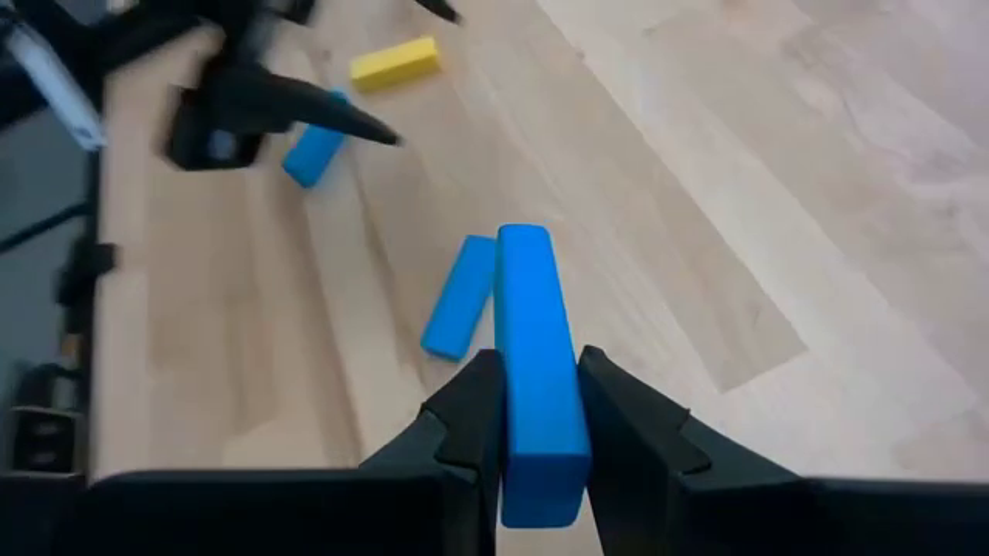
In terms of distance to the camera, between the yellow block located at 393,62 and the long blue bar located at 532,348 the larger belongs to the yellow block.
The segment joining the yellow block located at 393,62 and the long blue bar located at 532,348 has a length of 36.6 centimeters.
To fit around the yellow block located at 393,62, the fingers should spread 2.9 centimeters.
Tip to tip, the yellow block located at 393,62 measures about 7.6 centimeters.
